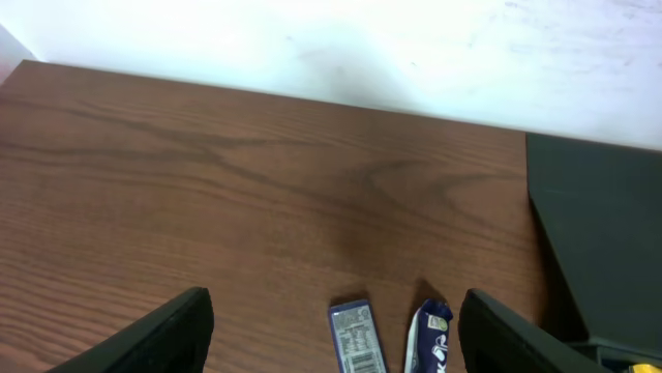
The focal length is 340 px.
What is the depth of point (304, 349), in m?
0.311
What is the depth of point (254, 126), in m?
0.424
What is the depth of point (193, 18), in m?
0.409
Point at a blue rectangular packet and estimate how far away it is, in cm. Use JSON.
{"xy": [426, 355], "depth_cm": 28.3}
